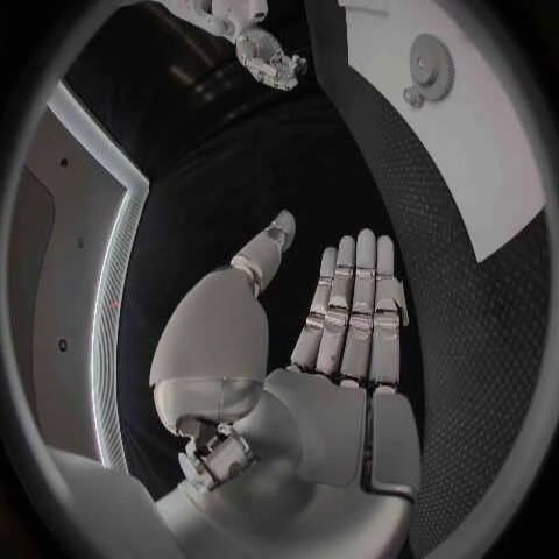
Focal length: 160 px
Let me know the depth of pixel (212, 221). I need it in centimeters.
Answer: 84.7 centimeters
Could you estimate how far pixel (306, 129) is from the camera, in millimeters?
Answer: 826 millimeters
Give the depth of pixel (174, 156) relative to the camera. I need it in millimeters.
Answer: 1133 millimeters
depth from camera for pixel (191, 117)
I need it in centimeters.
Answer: 88.1 centimeters
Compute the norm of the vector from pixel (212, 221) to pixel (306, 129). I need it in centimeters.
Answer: 75.0 centimeters
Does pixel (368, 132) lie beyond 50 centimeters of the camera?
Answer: No
